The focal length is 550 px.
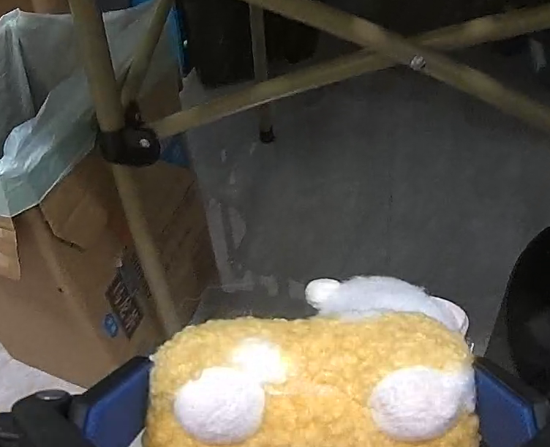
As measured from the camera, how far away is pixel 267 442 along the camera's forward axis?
0.384 ft

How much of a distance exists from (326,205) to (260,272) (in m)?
0.149

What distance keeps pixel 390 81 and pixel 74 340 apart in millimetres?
755

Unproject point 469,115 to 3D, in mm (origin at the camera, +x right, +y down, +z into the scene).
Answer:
(337, -191, 901)

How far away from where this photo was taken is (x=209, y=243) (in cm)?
66.9

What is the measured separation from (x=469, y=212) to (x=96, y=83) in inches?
22.12

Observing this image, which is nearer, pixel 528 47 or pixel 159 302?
pixel 159 302

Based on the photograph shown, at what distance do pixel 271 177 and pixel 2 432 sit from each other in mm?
750

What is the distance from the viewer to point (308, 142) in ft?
2.882

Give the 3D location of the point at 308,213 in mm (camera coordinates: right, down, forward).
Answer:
(46, -13, 762)

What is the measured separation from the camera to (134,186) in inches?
16.17

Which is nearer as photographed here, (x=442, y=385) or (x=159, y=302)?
(x=442, y=385)

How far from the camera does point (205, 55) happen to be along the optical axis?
0.977 meters

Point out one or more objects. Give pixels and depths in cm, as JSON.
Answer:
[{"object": "yellow plush toy", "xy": [313, 415], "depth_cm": 11.6}]

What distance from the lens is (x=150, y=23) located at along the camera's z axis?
0.433 metres

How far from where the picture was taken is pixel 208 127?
930mm

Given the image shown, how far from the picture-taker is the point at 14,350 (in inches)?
23.28

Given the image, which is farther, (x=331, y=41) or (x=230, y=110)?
(x=331, y=41)
